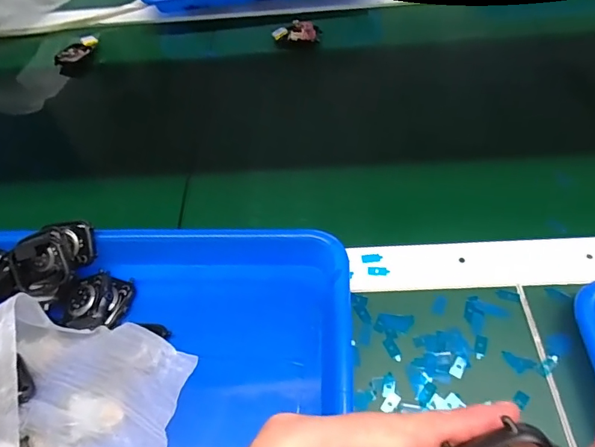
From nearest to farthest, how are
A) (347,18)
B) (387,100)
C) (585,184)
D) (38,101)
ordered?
(585,184)
(387,100)
(347,18)
(38,101)

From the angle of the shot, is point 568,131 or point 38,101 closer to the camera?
point 38,101

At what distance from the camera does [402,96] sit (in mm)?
544

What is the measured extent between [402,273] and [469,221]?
88 mm

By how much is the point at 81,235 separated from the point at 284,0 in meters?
0.42

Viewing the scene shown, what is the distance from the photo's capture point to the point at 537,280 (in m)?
0.34

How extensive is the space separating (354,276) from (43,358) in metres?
0.23

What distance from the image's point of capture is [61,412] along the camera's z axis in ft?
0.97

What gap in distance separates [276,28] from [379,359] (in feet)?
1.42

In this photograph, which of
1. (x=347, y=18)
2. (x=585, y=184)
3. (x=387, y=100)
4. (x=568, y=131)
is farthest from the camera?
(x=568, y=131)

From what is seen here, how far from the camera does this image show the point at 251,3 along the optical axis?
1.950ft

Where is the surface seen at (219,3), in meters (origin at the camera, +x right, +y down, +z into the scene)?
(-0.102, -0.288, 0.590)

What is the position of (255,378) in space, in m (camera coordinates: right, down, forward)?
(-0.029, 0.107, 0.314)

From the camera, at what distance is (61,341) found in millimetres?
321

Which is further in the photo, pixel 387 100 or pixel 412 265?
pixel 387 100

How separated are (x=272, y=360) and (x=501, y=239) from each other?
211 mm

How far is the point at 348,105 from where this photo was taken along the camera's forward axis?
0.52 metres

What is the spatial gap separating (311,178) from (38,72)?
496 millimetres

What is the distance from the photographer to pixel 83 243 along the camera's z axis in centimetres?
35.1

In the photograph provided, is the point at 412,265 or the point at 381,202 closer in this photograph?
the point at 412,265

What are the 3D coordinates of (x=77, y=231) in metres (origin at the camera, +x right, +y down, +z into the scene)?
(-0.172, 0.006, 0.352)

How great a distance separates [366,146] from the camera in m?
0.47

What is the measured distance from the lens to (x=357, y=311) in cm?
33.9
